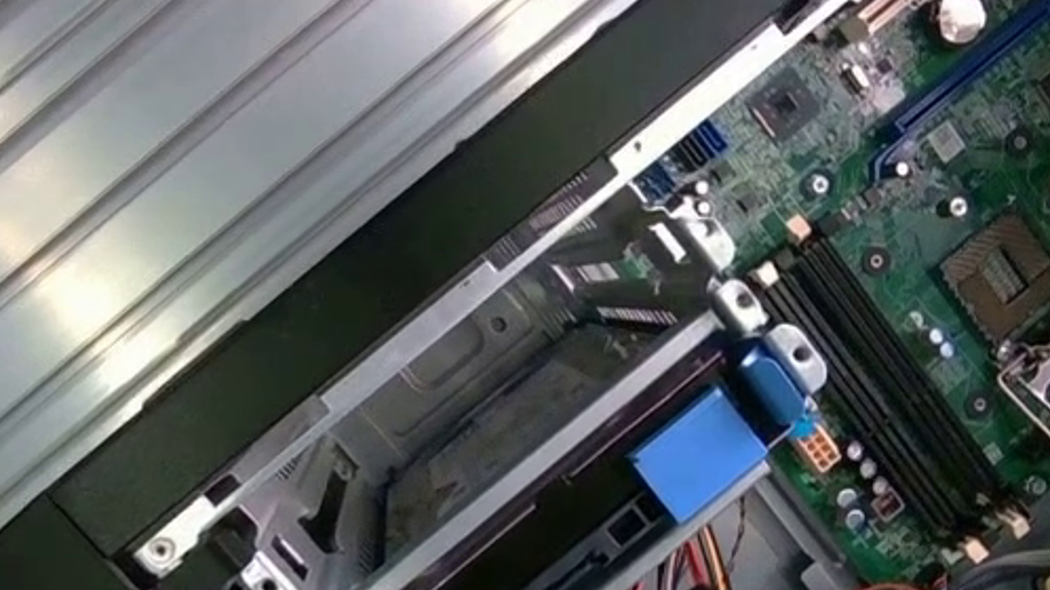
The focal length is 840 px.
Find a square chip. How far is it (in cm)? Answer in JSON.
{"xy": [1002, 277], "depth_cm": 33.4}
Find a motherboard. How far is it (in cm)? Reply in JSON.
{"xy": [922, 182], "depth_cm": 32.9}
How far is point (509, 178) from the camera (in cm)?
16.3
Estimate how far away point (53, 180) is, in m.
0.323
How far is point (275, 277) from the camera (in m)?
0.333
